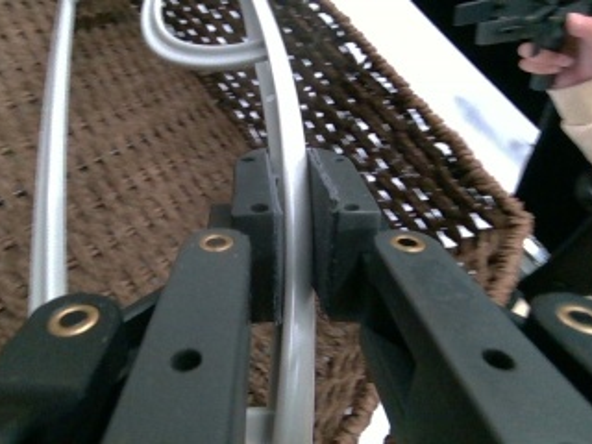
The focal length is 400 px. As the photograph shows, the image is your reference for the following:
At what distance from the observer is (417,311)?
64 mm

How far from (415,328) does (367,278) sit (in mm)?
23

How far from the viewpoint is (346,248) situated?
0.09 metres

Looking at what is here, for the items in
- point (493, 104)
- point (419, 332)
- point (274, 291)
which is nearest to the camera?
point (419, 332)

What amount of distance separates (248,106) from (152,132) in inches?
2.92

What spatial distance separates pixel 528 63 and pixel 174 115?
49.1 centimetres

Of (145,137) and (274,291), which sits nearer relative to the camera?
(274,291)

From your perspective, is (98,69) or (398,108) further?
(98,69)

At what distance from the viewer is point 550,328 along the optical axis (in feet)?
0.21

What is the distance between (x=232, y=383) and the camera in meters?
0.05

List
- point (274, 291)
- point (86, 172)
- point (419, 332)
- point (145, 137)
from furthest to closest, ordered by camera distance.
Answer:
1. point (145, 137)
2. point (86, 172)
3. point (274, 291)
4. point (419, 332)

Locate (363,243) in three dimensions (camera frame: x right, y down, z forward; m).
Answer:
(0.014, 0.005, 0.088)

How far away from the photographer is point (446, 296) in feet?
0.22

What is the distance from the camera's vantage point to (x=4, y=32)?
0.23 metres

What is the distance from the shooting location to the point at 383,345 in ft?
0.27

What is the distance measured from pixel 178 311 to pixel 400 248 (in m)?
0.04

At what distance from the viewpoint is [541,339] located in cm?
6.5

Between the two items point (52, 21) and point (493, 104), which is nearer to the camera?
point (52, 21)

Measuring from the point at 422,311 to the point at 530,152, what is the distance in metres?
0.70

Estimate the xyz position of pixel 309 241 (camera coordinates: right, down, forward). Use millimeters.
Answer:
(3, 5, 104)

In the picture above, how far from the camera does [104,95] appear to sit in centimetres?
25.4

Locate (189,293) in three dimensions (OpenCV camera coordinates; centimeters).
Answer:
(-1.7, 1.2, 6.4)

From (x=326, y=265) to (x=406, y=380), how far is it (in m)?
0.03
